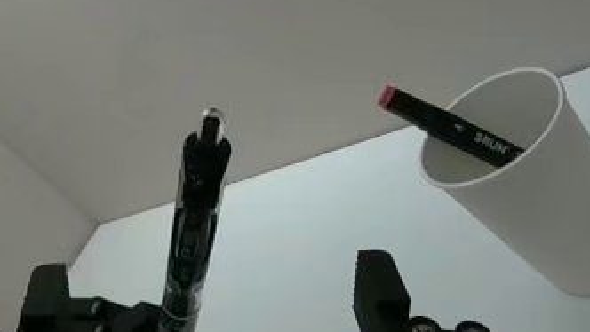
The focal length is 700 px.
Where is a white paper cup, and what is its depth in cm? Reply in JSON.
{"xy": [557, 205], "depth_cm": 36.0}
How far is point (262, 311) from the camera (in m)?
0.64
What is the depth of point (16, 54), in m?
0.91
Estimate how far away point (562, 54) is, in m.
0.55
